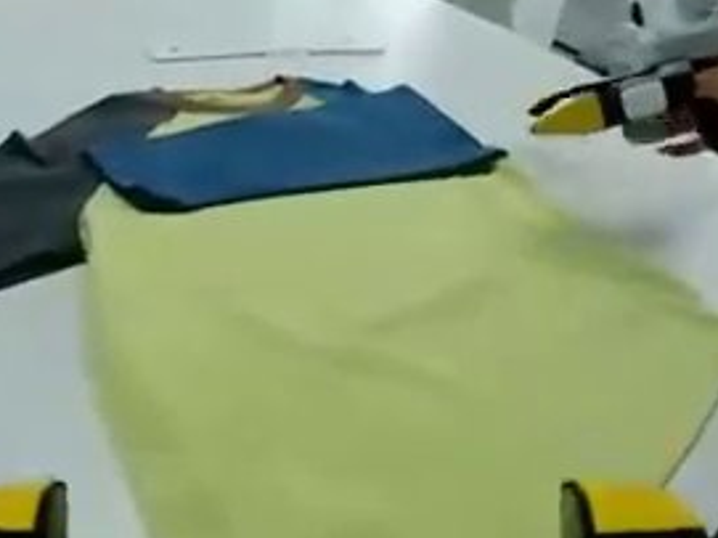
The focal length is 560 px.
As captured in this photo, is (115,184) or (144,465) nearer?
(144,465)

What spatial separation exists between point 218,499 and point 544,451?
5.45 inches

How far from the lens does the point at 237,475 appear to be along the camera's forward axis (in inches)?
7.48

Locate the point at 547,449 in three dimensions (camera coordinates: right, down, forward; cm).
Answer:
(8.4, 7.9, 22.9)

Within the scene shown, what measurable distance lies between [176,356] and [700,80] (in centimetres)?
40.1

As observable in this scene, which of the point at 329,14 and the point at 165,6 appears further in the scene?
the point at 329,14

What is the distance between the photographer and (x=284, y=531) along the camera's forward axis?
17.7cm

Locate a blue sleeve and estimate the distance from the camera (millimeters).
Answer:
(284, 144), 389 millimeters

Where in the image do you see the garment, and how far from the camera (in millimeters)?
[364,401], 230 millimeters

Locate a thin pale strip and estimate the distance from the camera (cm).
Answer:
(274, 54), 57.9 cm

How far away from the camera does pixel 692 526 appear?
0.082 metres

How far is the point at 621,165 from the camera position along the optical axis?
0.536 metres

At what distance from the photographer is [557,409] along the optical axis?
24.9 centimetres

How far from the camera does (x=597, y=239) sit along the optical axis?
15.23 inches

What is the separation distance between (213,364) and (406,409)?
0.275 feet

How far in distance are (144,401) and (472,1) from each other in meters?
3.933

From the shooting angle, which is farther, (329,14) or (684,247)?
(329,14)

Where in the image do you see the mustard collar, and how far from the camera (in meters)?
(234, 102), 0.440 meters

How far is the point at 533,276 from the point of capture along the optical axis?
1.083 feet

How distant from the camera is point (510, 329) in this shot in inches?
11.31

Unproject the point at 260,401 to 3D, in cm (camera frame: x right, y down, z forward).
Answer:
(-3.9, 5.4, 21.8)
